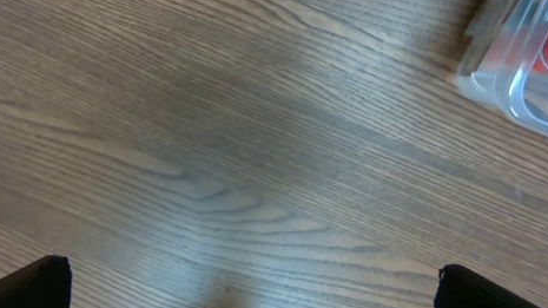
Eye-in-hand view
Question: please estimate depth for point <43, 100>
I need it in cm. Write numbers in words.
Answer: thirty-two centimetres

Question: Tell me if point <139, 286> is beyond 89 centimetres from the camera.
Answer: no

Question: Tell me if point <116, 56> is beyond 20 centimetres from the camera.
Answer: yes

Question: Depth estimate for point <51, 210>, please. I need it in cm. Write numbers in words.
Answer: thirty-four centimetres

